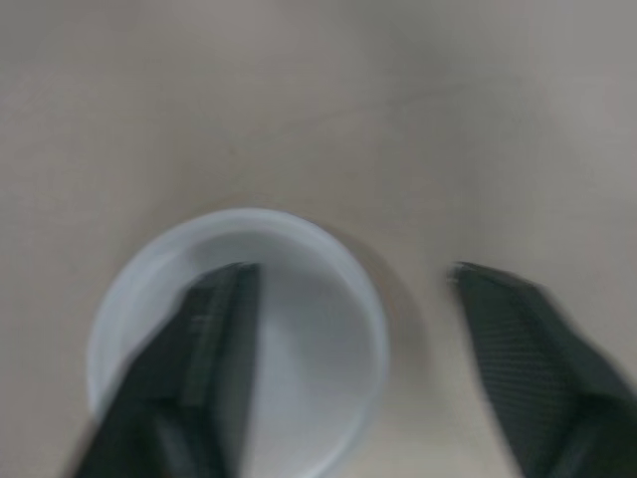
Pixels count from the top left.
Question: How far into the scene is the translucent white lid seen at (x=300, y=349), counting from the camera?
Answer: around 0.094m

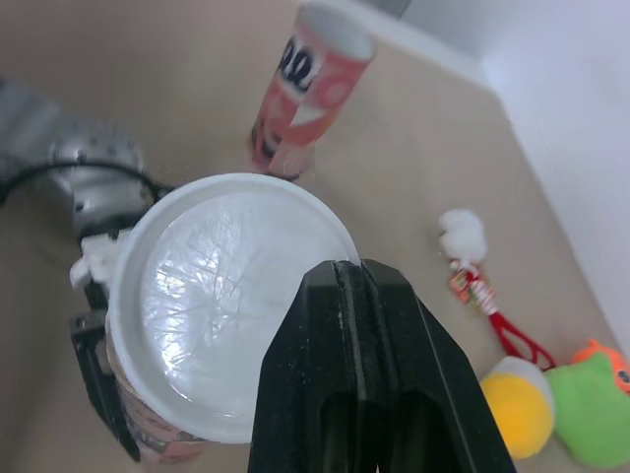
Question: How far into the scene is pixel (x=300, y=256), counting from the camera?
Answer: around 0.110m

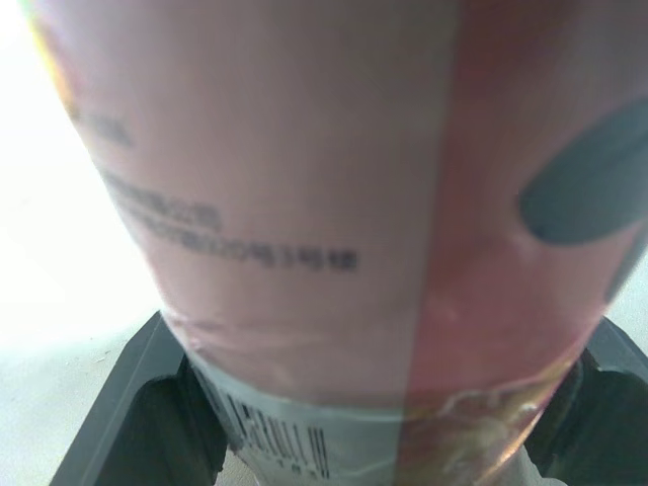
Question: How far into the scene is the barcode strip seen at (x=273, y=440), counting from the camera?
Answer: around 0.059m

